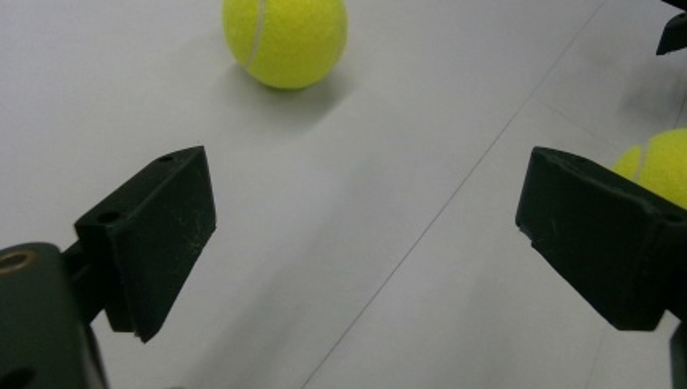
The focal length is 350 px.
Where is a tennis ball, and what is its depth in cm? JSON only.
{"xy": [284, 34], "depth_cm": 16.4}
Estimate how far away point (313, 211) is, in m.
0.17
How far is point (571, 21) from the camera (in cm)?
31.1
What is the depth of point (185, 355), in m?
0.13
